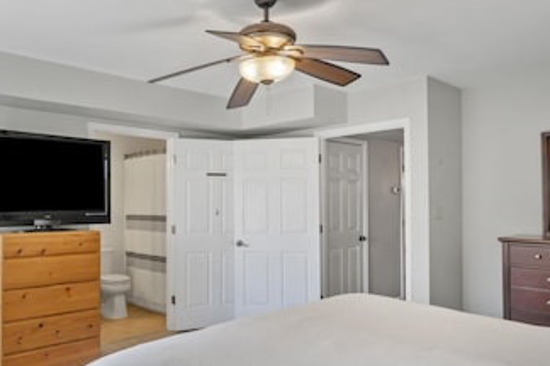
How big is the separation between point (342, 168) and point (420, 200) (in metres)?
1.17

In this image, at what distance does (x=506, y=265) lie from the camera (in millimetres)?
3827

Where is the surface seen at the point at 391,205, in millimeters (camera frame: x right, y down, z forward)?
(1373, 304, 6045)

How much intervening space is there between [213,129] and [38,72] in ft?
6.09

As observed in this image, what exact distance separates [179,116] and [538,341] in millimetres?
3302

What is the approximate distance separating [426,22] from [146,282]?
162 inches

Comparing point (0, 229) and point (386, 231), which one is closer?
point (0, 229)

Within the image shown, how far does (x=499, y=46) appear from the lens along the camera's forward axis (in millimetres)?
3544

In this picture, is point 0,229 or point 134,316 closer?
point 0,229

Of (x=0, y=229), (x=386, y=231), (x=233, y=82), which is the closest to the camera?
(x=0, y=229)

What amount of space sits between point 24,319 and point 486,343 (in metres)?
2.84

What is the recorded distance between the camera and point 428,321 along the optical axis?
220 centimetres

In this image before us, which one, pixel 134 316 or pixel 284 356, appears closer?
pixel 284 356

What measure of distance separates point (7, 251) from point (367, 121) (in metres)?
3.21

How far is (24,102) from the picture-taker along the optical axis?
3.41m

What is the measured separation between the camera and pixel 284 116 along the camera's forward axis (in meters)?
4.58

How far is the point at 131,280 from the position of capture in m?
5.70

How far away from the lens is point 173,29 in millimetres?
2913

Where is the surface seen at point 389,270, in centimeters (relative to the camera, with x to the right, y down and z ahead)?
(135, 109, 596)

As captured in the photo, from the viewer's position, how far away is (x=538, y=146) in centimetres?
418

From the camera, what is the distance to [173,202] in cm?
459

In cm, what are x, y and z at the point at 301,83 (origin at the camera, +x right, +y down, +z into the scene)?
(20, -86, 435)

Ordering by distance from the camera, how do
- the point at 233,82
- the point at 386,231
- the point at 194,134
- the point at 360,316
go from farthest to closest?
the point at 386,231
the point at 194,134
the point at 233,82
the point at 360,316
